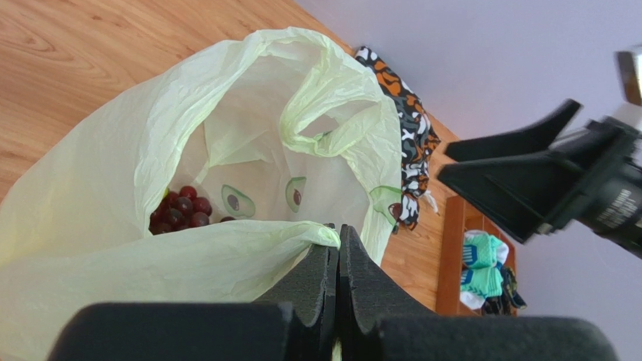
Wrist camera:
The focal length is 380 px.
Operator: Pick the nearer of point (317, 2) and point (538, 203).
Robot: point (538, 203)
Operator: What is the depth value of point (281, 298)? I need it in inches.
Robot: 3.1
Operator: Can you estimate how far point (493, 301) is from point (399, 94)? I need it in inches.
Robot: 18.7
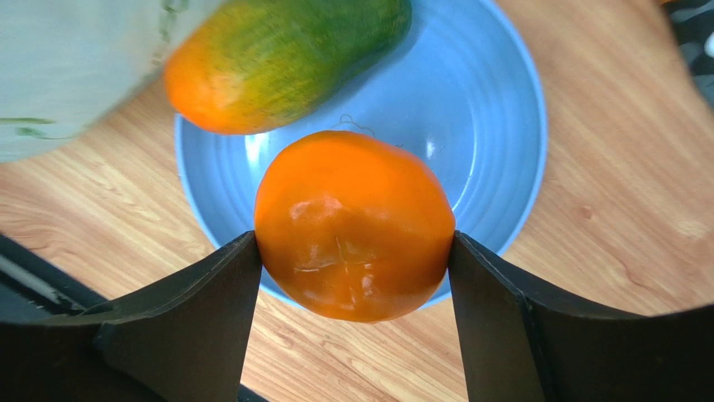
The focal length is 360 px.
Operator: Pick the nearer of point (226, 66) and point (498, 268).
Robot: point (498, 268)
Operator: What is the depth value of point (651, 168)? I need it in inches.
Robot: 8.5
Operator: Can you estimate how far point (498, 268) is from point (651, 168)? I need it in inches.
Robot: 7.2
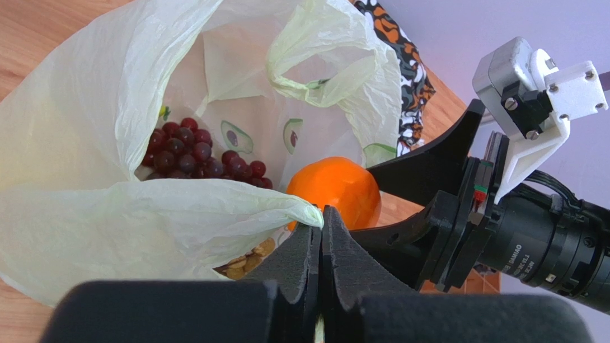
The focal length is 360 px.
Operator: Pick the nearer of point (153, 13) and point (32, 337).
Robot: point (153, 13)
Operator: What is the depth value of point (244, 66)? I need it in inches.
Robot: 19.1
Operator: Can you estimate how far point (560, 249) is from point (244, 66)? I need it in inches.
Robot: 16.1
